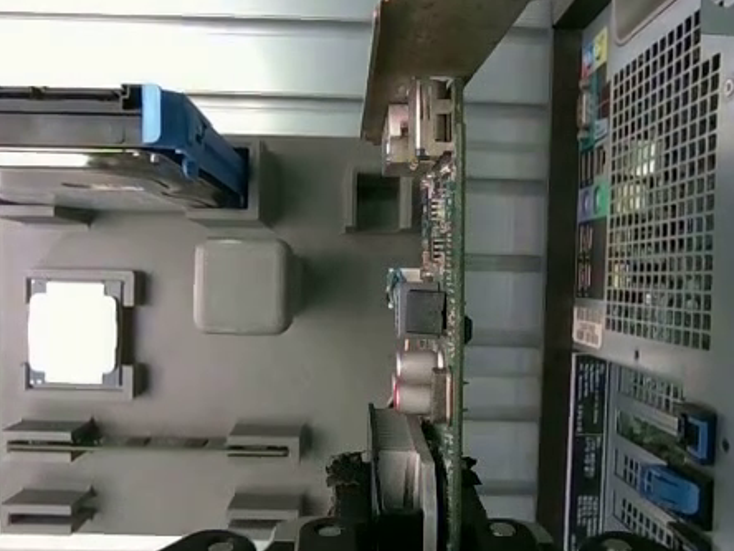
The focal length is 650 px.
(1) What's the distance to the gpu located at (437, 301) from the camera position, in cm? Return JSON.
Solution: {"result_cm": 14.1}
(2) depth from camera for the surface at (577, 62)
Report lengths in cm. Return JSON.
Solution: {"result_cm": 32.2}
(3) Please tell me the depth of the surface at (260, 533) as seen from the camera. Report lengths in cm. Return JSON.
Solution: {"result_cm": 31.5}
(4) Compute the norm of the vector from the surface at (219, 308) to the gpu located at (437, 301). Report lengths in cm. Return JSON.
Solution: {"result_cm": 8.0}
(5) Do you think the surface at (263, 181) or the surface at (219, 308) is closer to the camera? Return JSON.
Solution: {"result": "surface at (219, 308)"}
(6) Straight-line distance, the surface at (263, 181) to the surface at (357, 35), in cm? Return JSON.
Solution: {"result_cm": 9.8}
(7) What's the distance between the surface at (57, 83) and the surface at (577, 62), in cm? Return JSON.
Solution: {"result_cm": 26.7}
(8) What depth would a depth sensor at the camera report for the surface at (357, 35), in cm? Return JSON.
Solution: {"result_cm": 33.9}
